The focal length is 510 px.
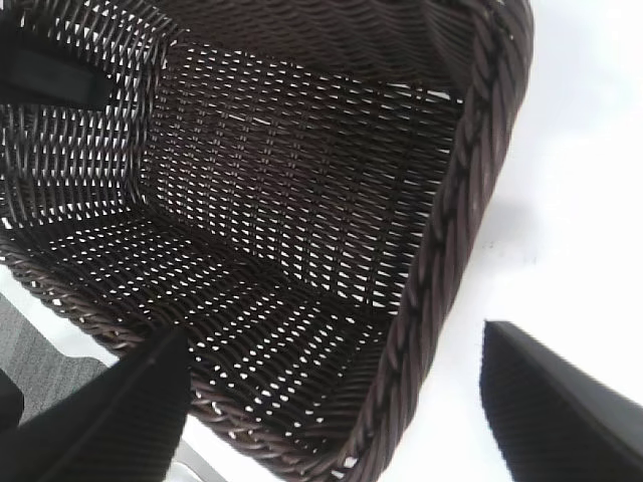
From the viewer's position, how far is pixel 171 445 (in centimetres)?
11.0

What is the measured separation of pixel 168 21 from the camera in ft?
1.22

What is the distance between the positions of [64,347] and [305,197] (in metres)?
0.33

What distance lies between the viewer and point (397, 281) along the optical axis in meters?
0.32

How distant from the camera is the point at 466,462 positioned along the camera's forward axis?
0.999ft

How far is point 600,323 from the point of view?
281 mm

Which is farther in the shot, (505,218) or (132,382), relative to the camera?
(505,218)

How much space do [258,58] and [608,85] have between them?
0.747 feet

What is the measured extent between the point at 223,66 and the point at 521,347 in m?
0.34

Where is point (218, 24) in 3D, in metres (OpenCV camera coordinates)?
(-0.068, -0.132, 0.334)

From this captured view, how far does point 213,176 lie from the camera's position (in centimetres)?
38.5

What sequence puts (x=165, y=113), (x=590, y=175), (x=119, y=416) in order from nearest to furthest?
(x=119, y=416)
(x=590, y=175)
(x=165, y=113)

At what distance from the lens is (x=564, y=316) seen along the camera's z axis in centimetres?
28.9

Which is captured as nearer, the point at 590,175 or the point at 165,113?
the point at 590,175

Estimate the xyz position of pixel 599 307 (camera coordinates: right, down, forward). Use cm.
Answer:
(14.9, 4.2, 28.2)

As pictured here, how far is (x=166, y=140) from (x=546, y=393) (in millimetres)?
364

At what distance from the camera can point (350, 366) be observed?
0.29m

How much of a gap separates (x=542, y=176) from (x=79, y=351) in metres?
0.44

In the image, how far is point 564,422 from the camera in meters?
0.08

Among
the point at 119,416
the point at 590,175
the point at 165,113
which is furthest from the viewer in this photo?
the point at 165,113

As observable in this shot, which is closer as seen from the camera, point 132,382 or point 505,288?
point 132,382

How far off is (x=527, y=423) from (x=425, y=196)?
0.768ft

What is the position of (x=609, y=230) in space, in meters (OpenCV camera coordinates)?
(0.155, 0.000, 0.284)
